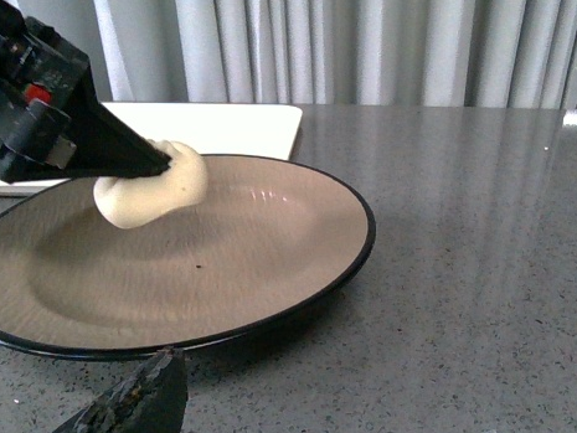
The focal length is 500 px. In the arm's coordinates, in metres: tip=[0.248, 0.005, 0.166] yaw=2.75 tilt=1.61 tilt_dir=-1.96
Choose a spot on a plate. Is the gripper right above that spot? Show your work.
Plate: at (51, 282)
Spot straight below the gripper: below the picture
Offset right in the picture ≈ -0.164 m
Offset up in the picture ≈ 0.145 m
Picture right, in the arm's axes = (cos(yaw), sin(yaw)) = (cos(2.75), sin(2.75)) = (-0.924, 0.382)
Picture up, in the arm's axes = (-sin(yaw), cos(yaw)) = (-0.382, -0.924)
Move = offset right × picture right + offset up × picture up = -0.164 × (-0.924, 0.382) + 0.145 × (-0.382, -0.924) = (0.096, -0.197) m
New position = tip + move = (0.248, 0.005) + (0.096, -0.197) = (0.344, -0.192) m
Distance to move = √(0.096² + (-0.197)²) = 0.219 m
Lined up (within 0.02 m)? 0.219 ≥ 0.02, so no
